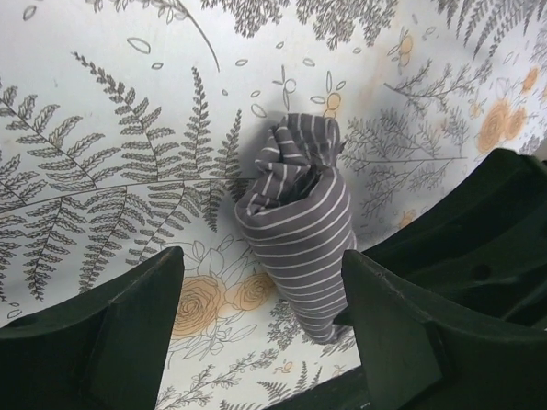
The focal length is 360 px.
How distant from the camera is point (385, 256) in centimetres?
20.2

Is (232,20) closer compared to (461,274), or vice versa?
(232,20)

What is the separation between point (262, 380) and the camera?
258 millimetres

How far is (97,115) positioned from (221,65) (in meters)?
0.054

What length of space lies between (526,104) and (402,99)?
187mm

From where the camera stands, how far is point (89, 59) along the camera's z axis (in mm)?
124

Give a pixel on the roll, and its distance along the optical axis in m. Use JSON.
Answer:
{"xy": [296, 221], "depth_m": 0.153}

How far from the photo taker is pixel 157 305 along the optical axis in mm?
116

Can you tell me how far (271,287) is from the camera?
0.226 meters

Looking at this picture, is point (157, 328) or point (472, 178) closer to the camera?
point (157, 328)

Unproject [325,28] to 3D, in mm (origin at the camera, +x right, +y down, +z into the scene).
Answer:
(25, -85, 176)

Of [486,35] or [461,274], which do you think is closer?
[461,274]

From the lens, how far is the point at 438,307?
8.6 centimetres

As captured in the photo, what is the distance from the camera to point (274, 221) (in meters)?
0.155

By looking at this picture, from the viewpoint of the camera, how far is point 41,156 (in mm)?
126

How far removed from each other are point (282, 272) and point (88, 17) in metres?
0.125

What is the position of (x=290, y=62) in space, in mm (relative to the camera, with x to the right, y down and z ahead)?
(8, -67, 172)

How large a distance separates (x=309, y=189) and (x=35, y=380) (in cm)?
13.1
